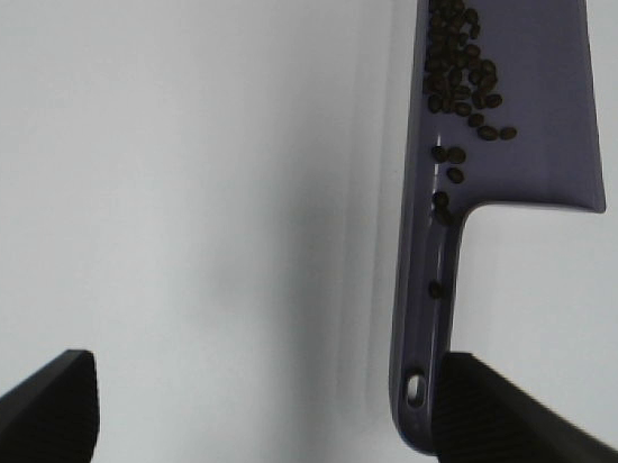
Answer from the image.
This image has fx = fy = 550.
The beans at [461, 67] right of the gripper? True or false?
True
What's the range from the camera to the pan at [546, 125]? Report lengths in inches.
13.0 inches
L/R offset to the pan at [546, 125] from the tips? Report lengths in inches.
6.6 inches to the right
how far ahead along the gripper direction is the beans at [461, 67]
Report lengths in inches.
9.4 inches
